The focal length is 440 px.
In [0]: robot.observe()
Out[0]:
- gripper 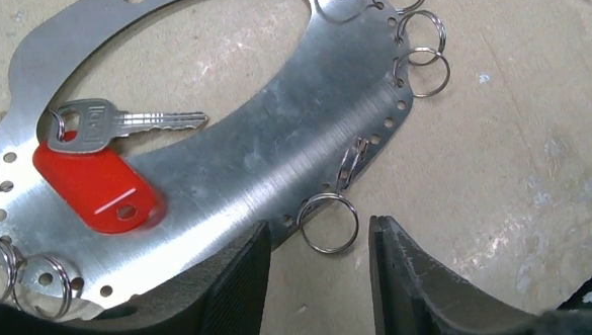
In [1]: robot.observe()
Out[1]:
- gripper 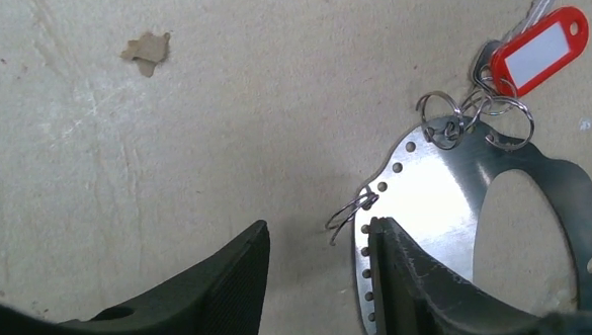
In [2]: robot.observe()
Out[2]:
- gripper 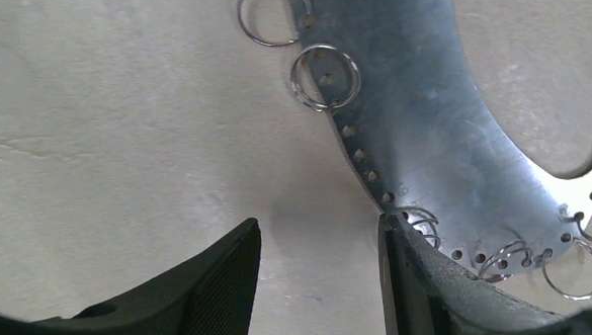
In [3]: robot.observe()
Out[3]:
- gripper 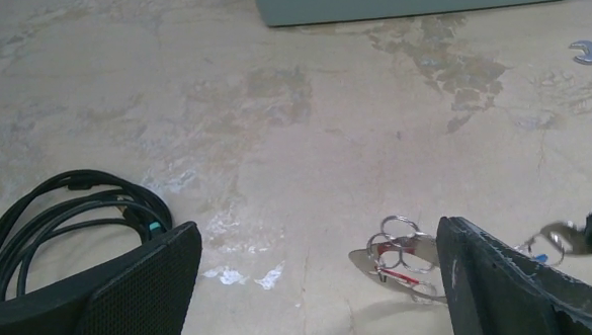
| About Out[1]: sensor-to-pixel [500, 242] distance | 185 millimeters |
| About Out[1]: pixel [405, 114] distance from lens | 169 millimeters |
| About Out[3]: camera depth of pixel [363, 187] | 430 millimeters |
